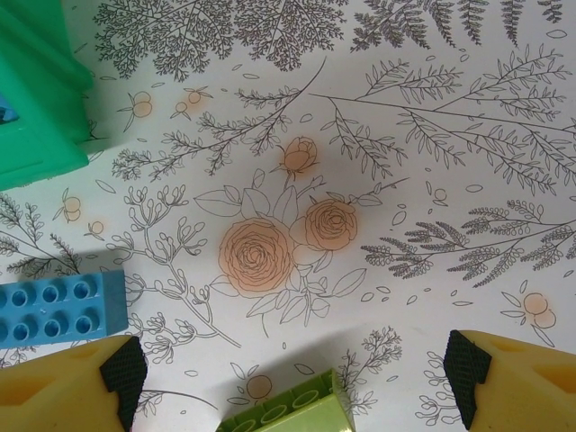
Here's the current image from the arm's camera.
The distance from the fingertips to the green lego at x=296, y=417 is 2.6 inches.
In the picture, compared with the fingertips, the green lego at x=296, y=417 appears lower.
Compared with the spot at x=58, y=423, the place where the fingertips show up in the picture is higher.
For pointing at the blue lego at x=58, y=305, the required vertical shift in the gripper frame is down.
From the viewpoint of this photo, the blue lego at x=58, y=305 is 6.6 inches away.
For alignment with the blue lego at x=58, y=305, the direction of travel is left.
